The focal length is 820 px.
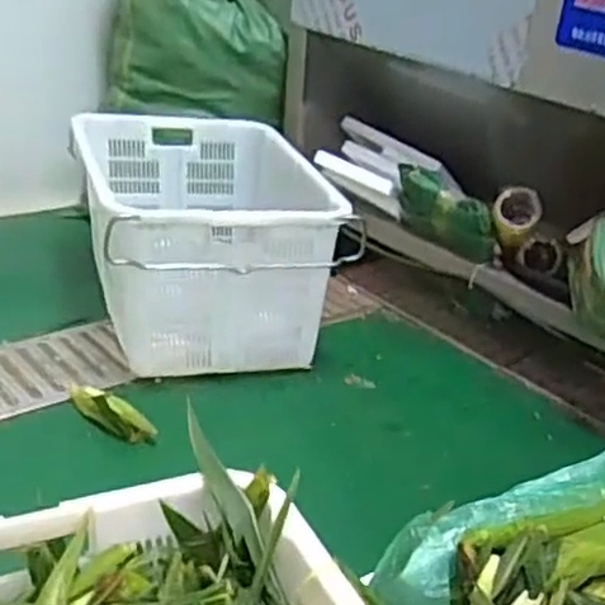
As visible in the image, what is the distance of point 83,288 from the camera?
6.462 ft

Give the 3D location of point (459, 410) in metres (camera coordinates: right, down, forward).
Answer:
(0.323, 0.223, 1.648)

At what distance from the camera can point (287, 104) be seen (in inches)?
90.62

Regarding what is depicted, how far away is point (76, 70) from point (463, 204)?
117.9 centimetres

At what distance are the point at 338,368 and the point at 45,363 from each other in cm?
61.0

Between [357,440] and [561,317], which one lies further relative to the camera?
[561,317]

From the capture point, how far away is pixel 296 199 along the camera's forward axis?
1773 mm

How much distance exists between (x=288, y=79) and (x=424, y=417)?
3.429 ft

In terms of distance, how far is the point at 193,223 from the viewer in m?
1.559

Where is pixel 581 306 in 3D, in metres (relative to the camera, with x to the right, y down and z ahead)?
(0.550, 0.012, 1.607)

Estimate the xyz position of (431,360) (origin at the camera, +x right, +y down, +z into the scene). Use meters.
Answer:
(0.297, 0.138, 1.858)

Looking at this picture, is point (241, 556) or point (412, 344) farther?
point (412, 344)

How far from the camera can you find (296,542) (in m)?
0.736

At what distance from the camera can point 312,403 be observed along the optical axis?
166.7 centimetres

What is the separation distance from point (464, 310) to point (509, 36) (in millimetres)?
627

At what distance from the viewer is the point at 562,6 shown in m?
1.637

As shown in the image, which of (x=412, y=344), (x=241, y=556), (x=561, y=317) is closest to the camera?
(x=241, y=556)

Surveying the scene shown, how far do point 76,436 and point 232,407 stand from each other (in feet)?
1.079

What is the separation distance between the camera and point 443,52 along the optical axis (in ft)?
6.162

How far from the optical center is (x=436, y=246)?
1.943 metres

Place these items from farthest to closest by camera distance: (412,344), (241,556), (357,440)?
(412,344)
(357,440)
(241,556)

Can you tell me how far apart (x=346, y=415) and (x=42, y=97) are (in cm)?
133.4
